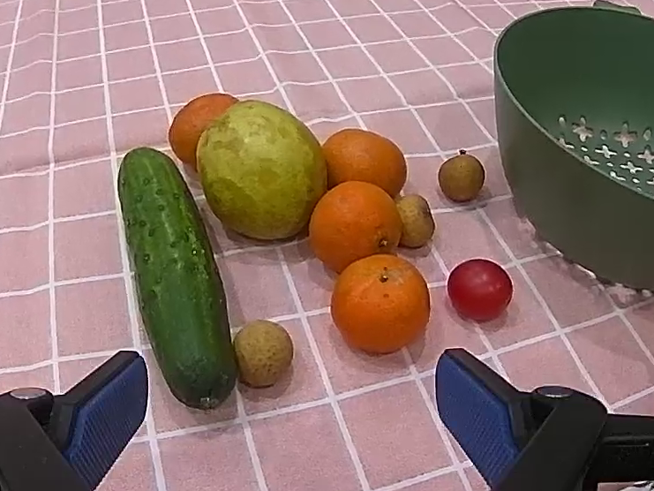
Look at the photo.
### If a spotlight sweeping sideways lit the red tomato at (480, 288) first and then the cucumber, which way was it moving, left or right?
Left

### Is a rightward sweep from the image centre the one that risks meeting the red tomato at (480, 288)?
Yes

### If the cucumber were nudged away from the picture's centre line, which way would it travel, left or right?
Left

